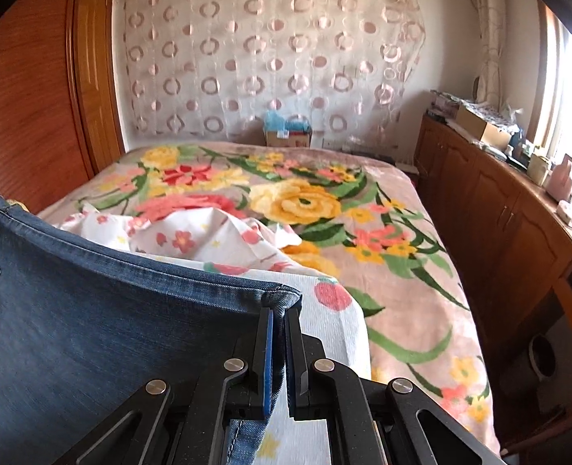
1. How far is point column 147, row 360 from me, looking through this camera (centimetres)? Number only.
13.9
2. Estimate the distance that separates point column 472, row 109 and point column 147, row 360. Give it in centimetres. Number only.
168.3
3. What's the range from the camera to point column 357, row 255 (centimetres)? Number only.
58.5
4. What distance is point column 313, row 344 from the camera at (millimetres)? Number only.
89
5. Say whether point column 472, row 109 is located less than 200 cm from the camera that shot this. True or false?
true
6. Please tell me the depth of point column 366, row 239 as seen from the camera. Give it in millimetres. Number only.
638
